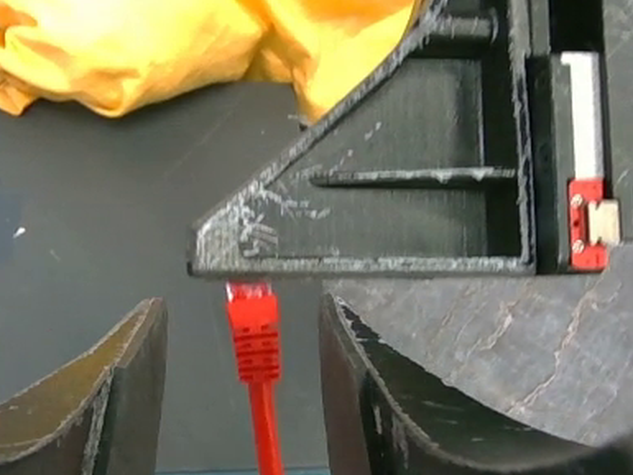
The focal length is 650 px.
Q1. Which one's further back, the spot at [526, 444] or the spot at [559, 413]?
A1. spot at [559, 413]

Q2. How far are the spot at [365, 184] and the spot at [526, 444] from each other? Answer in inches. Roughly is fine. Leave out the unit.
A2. 4

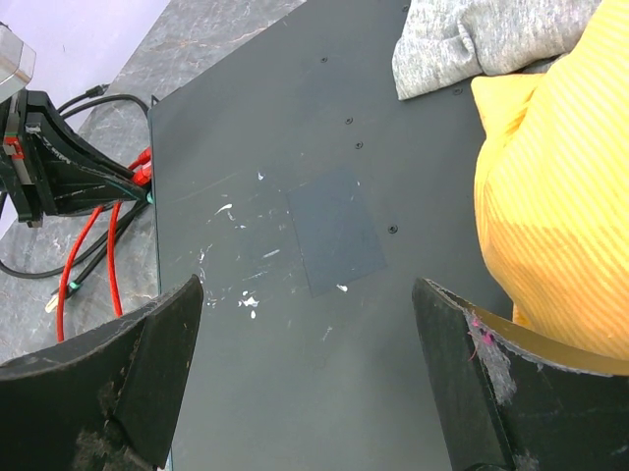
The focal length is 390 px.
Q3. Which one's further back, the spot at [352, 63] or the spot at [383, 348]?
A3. spot at [352, 63]

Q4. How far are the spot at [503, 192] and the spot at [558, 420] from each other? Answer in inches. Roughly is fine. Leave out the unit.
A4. 3

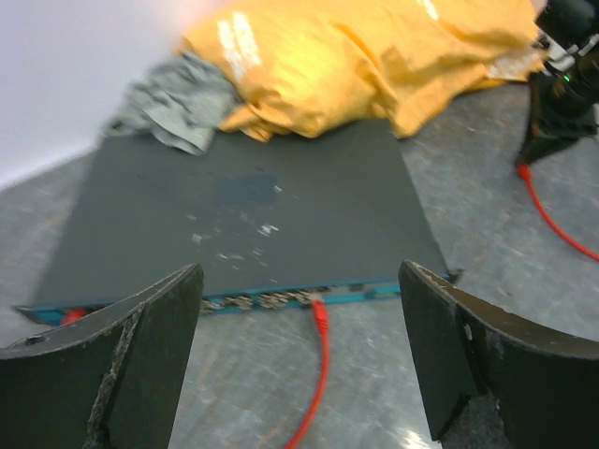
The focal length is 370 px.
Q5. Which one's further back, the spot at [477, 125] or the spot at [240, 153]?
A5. spot at [477, 125]

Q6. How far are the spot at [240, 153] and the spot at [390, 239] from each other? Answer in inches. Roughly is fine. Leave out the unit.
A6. 10

